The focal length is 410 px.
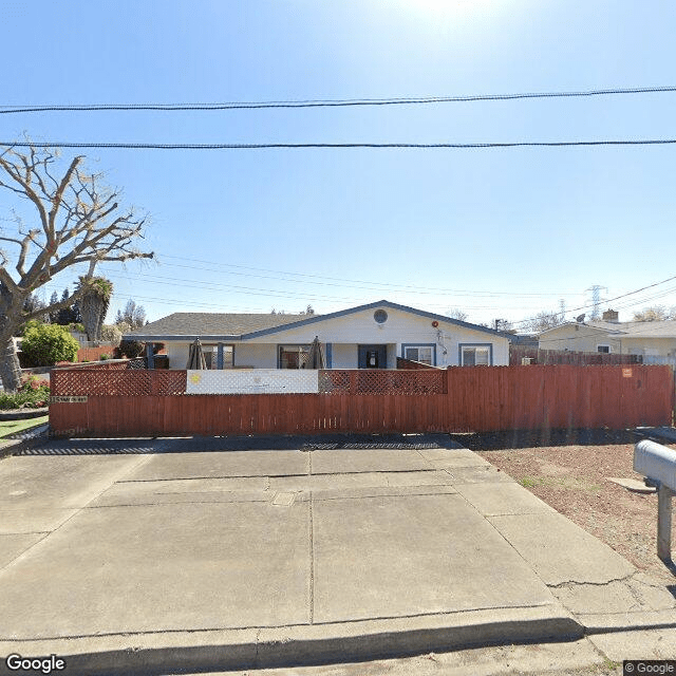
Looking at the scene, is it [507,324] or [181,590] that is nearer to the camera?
[181,590]

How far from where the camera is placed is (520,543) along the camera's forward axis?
4.46 meters

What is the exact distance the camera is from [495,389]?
10086 millimetres

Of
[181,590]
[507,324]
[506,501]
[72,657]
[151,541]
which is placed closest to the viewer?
[72,657]

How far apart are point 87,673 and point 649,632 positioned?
164 inches

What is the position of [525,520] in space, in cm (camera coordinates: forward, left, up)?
(505, -233, -226)

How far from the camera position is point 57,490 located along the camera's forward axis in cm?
625

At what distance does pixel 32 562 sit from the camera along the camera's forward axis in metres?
4.10

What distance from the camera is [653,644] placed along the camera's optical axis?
3008 millimetres

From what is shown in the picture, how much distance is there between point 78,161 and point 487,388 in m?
15.9

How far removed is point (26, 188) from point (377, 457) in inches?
610

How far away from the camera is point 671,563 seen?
13.3ft

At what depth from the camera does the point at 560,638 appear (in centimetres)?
316

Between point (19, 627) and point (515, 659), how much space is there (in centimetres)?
374

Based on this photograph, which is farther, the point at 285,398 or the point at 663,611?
the point at 285,398

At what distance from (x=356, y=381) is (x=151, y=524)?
5752 mm

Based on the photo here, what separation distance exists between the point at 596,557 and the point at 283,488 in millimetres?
4048

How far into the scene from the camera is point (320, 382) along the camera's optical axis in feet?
32.3

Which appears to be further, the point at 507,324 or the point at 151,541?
the point at 507,324

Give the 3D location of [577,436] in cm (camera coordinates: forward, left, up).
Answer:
(967, -569, -235)

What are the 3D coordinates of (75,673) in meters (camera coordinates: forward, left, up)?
(2.82, 1.82, -2.33)

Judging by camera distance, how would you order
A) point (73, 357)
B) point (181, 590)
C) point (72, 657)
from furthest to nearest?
point (73, 357)
point (181, 590)
point (72, 657)

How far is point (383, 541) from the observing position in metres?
4.49
